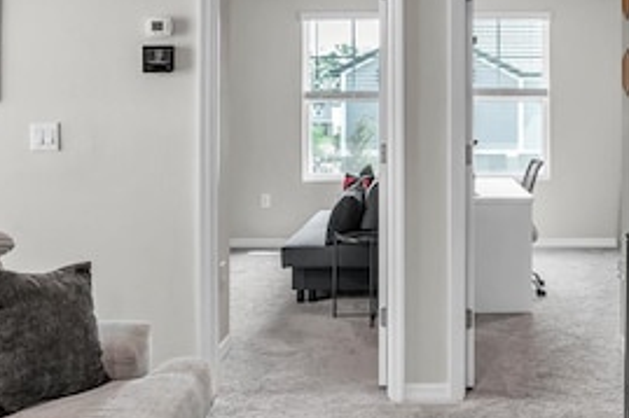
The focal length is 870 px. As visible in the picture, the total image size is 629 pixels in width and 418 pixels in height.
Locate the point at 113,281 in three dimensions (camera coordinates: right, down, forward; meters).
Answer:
(-0.91, 0.32, 4.26)

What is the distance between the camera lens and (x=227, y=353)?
198 inches

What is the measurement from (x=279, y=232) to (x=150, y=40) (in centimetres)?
451

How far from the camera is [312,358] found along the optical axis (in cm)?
486

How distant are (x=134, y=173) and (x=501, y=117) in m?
4.88

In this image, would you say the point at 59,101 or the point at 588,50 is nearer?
the point at 59,101

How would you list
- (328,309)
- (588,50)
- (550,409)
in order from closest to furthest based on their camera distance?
(550,409)
(328,309)
(588,50)

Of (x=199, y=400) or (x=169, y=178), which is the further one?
(x=169, y=178)

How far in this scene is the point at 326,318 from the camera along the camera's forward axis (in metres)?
5.72

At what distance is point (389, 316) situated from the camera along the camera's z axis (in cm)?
414

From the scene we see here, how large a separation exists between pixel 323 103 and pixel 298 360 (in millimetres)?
3999

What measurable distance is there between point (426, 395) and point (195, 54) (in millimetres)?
1912

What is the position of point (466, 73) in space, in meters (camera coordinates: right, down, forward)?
(0.71, -0.63, 3.94)

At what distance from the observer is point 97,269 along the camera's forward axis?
4.28 m

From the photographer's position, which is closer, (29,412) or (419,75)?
(29,412)

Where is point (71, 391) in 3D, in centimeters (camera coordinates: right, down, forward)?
(-72, 54, 284)

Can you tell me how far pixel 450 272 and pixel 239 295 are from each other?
2.76 meters

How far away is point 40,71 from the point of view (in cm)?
422

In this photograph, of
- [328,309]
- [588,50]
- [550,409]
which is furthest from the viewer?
[588,50]

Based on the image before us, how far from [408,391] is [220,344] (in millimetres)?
1101

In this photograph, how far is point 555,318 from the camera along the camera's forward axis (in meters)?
5.53

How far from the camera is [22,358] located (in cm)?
277

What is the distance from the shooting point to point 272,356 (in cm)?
493
